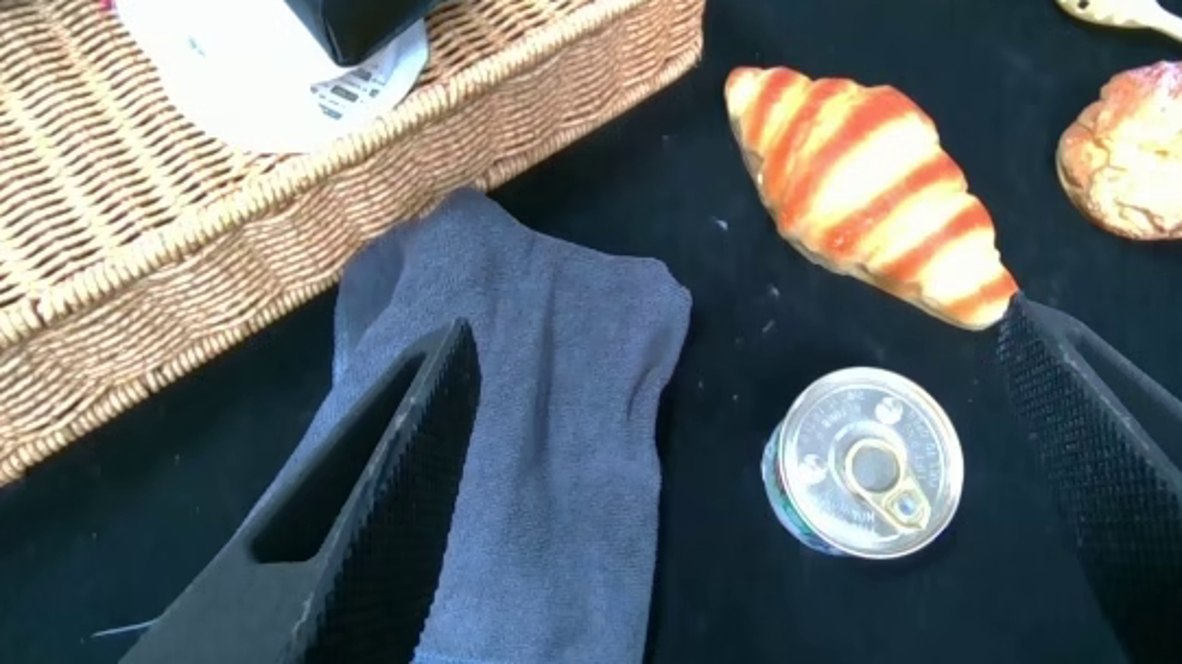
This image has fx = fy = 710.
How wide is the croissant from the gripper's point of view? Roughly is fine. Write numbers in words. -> Seven centimetres.
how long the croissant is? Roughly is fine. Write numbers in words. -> Twelve centimetres.
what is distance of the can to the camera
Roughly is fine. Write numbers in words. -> Twenty-five centimetres.
